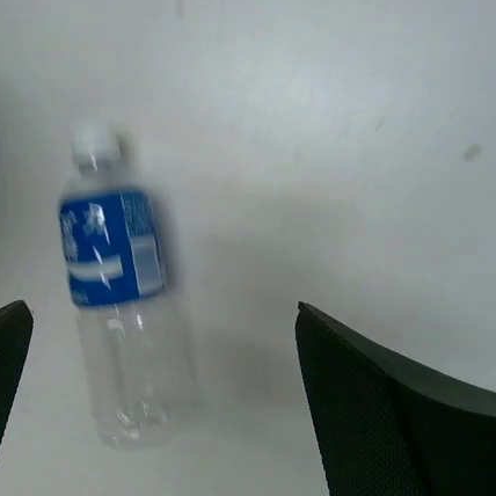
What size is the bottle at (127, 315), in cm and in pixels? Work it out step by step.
Actual size ≈ 24.1 cm
Edges: (88, 126), (154, 444)
Apparent size = √((154 - 88)² + (444 - 126)²) = 325 px
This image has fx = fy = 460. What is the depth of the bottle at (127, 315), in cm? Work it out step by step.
Distance = focal length · actual size / apparent size = 460 · 24.1 / 325 = 34.1 cm
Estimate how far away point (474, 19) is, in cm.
25.9
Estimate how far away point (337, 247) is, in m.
0.297
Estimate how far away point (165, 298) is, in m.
0.332
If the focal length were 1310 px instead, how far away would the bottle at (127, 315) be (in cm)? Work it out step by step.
Distance = focal length · actual size / apparent size = 1310 · 24.1 / 325 = 97.1 cm
